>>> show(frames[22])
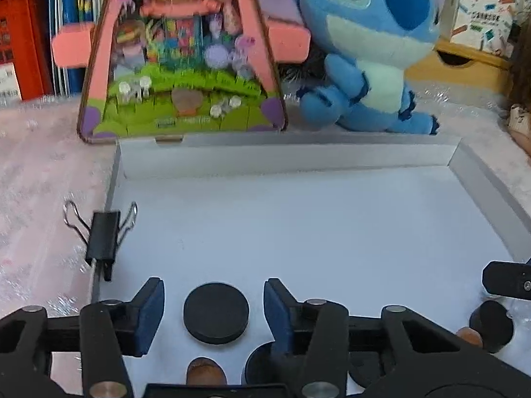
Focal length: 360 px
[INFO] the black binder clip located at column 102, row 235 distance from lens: 17.8 cm
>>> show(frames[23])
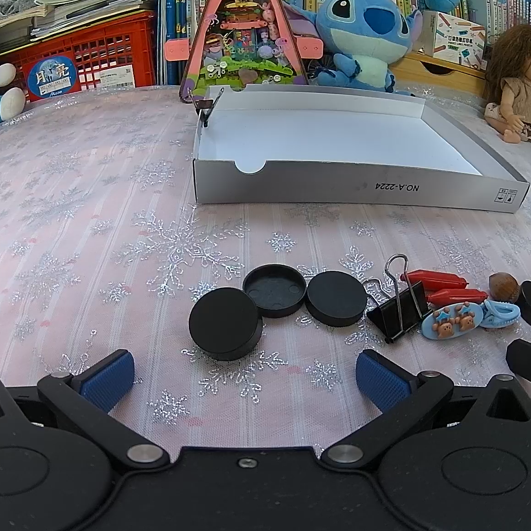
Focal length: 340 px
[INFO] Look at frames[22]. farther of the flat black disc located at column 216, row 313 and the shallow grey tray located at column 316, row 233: The shallow grey tray
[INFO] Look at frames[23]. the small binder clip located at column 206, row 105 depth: 30.9 cm
